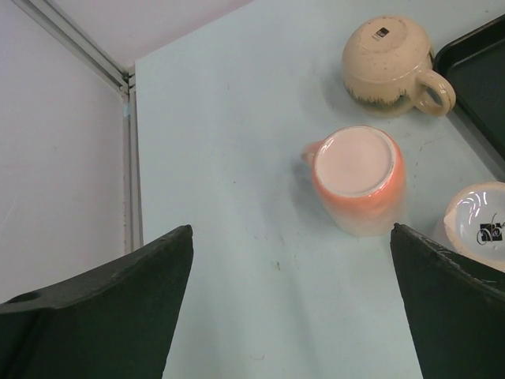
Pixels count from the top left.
Would turning the camera to the right make the mug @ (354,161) drift toward the edge of the frame? -> No.
To set a cup down as far from the mug as possible, which side of the image should it go on, left or right? -> Left.
